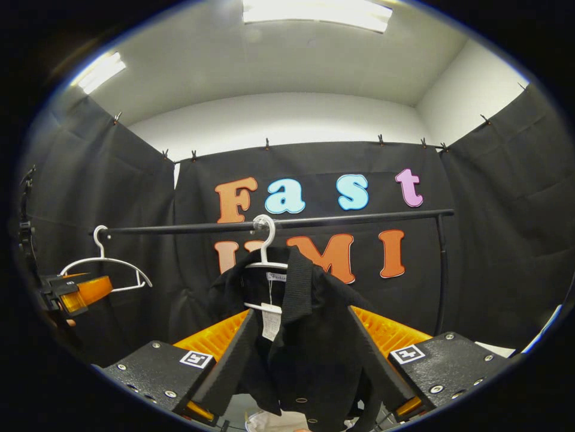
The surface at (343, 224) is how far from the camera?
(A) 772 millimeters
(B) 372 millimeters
(B) 372 millimeters

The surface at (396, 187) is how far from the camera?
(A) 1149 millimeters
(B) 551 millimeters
(A) 1149 millimeters

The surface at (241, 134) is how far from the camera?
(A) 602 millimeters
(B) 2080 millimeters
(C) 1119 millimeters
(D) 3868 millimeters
(B) 2080 millimeters

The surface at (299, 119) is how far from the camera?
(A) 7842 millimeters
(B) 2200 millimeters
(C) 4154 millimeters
(B) 2200 millimeters

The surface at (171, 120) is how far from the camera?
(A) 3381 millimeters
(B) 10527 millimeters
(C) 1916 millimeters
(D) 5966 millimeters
(C) 1916 millimeters

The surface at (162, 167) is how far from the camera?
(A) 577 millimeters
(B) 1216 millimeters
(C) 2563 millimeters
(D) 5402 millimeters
(B) 1216 millimeters

